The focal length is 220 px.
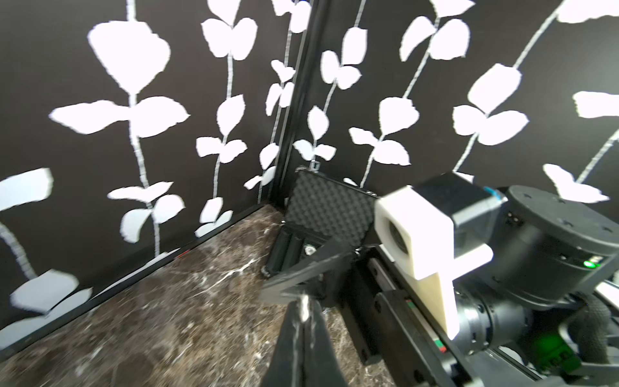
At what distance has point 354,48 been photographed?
2.065 feet

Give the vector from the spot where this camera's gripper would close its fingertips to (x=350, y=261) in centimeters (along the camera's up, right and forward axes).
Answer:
(-0.7, 3.9, 8.7)

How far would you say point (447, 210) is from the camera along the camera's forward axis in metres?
0.094

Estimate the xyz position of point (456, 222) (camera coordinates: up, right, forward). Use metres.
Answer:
(-0.013, 0.063, 0.090)

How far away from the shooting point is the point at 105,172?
1.322ft

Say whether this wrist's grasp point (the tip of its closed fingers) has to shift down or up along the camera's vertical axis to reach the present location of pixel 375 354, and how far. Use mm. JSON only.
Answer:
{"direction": "down", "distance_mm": 63}

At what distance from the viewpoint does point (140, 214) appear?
50.1cm

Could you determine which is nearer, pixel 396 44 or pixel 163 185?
pixel 163 185

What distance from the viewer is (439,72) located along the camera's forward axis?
21.17 inches

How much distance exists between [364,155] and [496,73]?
0.354 metres

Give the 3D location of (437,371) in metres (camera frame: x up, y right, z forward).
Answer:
(-0.088, 0.068, 0.110)

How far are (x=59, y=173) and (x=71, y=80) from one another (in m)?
0.141

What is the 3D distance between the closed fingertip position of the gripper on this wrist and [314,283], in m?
0.105

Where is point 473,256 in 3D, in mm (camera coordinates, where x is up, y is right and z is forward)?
(-31, 83, 105)

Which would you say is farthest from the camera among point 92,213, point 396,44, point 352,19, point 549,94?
point 352,19

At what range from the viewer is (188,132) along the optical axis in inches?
19.82

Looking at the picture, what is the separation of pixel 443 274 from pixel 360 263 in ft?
0.294

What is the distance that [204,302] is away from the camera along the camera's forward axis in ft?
1.756

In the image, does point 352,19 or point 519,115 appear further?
point 352,19

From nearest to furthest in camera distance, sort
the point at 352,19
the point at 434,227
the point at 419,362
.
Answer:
the point at 434,227 → the point at 419,362 → the point at 352,19

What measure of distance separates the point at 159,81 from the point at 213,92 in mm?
121

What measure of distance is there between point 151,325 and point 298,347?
57.0 centimetres

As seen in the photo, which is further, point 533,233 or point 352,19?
point 352,19

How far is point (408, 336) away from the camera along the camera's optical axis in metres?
0.123

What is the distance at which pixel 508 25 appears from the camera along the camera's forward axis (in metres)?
0.451

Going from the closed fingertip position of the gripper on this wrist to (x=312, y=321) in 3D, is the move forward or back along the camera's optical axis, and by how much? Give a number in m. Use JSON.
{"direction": "back", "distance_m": 0.017}

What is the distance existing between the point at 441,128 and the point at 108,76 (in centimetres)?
71.1
